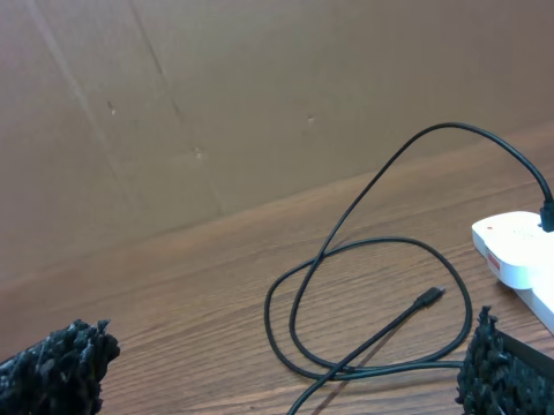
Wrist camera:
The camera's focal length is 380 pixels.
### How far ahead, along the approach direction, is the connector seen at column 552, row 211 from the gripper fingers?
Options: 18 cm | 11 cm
18 cm

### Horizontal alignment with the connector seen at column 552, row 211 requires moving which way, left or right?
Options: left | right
right

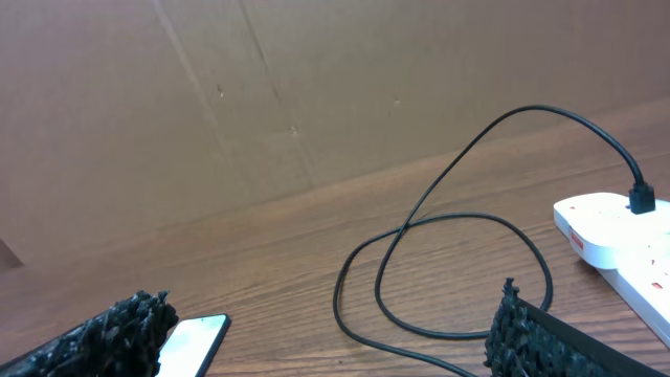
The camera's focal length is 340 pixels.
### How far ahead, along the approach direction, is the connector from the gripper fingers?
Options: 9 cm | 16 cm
16 cm

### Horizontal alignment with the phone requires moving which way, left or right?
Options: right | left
left

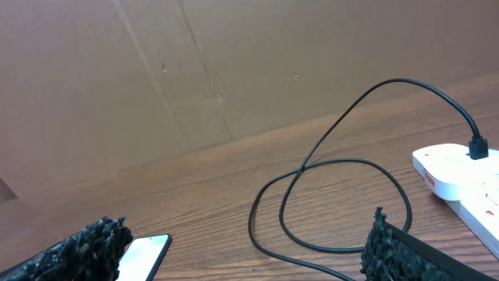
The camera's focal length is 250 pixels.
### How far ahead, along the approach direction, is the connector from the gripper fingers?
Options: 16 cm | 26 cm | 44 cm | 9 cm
16 cm

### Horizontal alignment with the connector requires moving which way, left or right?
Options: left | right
right

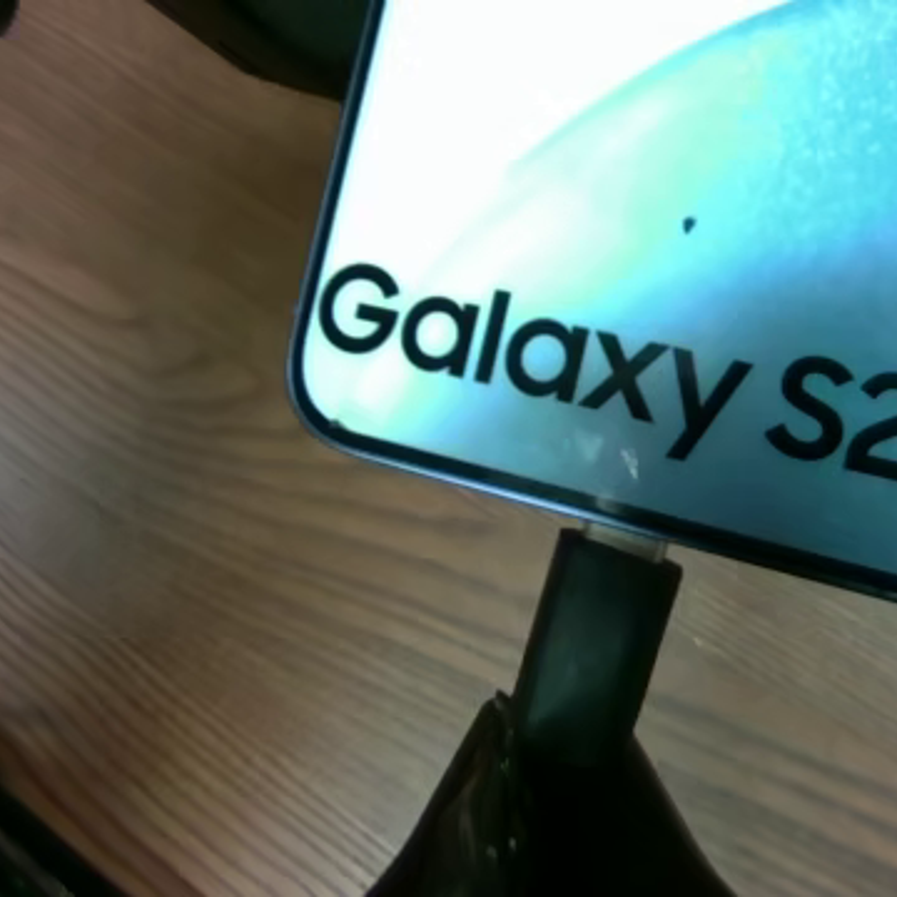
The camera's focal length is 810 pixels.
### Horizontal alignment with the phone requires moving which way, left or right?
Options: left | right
right

